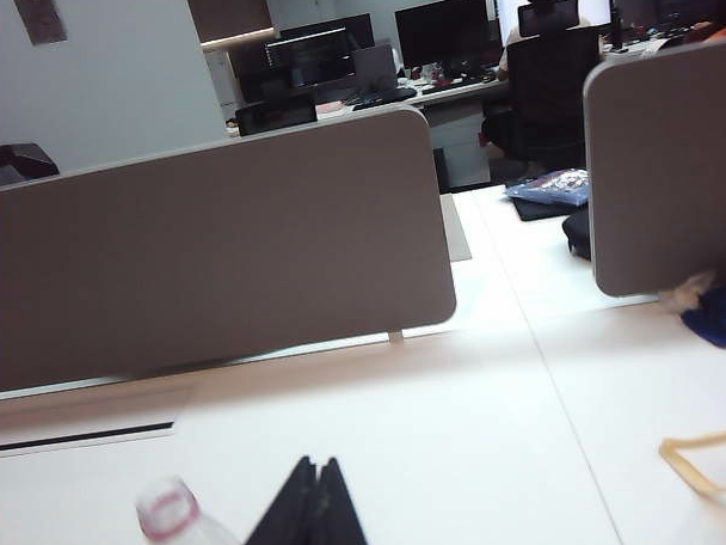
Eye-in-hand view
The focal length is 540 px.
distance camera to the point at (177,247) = 77.3 cm
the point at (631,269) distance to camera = 76.1 cm
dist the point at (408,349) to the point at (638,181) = 38.9 cm
